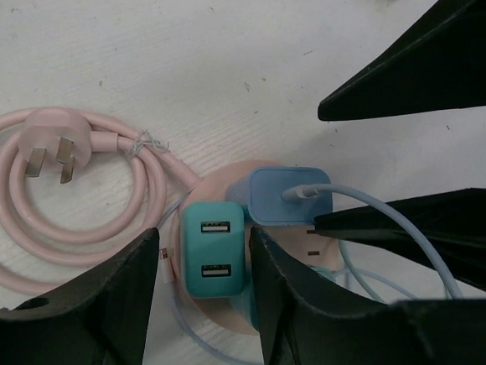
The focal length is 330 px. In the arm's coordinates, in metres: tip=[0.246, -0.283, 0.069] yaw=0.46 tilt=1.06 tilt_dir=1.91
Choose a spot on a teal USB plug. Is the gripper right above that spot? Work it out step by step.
Teal USB plug: pixel (213, 260)
Spot straight below the gripper: (205, 233)
Error right in the picture ≈ 0.001 m
Error up in the picture ≈ -0.012 m
Picture right, in the arm's axes = (cos(yaw), sin(yaw)) = (cos(0.46), sin(0.46)) = (0.896, 0.444)
Picture up, in the arm's axes = (-sin(yaw), cos(yaw)) = (-0.444, 0.896)
Move = error right · picture right + error up · picture up = 0.001 · (0.896, 0.444) + (-0.012) · (-0.444, 0.896) = (0.006, -0.010) m
Target = tip + move = (0.246, -0.283) + (0.006, -0.010) = (0.252, -0.293) m
Length of the move = √(0.006² + (-0.010)²) = 0.012 m
Lined up (within 0.02 m)? 0.012 < 0.02, so yes
